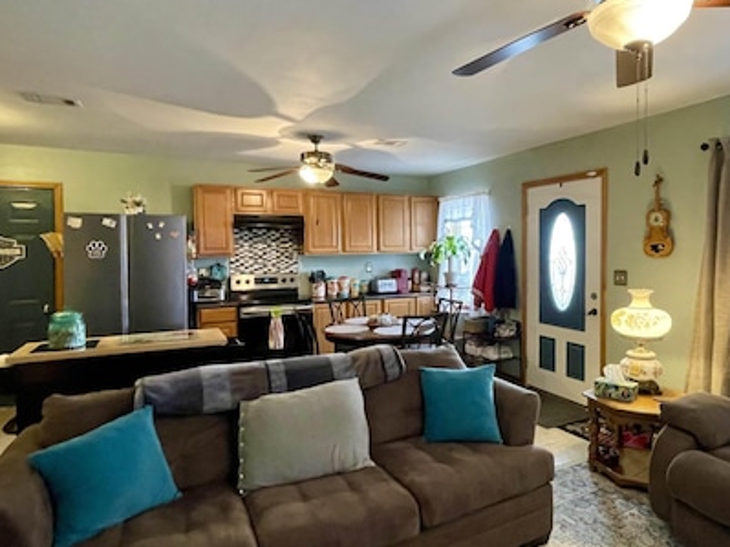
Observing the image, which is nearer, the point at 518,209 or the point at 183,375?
the point at 183,375

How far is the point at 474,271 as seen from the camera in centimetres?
585

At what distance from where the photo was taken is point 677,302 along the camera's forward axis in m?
3.26

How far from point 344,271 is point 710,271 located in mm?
4308

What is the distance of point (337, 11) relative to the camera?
2.01m

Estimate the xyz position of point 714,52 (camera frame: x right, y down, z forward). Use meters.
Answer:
(1.87, -1.18, 2.26)

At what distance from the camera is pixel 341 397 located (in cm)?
234

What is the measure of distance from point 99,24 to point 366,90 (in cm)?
141

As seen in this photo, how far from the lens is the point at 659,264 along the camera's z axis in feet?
11.1

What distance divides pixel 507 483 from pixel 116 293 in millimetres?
3729

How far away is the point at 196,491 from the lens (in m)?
2.17

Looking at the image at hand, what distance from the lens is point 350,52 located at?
95.2 inches

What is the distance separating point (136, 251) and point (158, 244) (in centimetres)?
19

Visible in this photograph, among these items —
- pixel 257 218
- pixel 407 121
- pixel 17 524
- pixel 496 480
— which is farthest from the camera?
pixel 257 218

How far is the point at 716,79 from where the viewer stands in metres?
2.65

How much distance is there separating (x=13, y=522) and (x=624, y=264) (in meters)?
3.91

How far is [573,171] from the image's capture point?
4.15 meters

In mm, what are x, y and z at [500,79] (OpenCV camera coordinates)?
(835, -1181, 2742)

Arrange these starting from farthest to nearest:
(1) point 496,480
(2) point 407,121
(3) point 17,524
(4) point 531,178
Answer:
(4) point 531,178, (2) point 407,121, (1) point 496,480, (3) point 17,524

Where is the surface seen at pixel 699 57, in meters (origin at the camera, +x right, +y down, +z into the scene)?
(1.84, -1.19, 2.34)

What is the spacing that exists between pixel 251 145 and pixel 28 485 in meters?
3.51

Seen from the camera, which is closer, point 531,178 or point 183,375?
point 183,375

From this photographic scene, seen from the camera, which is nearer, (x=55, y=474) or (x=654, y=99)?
(x=55, y=474)
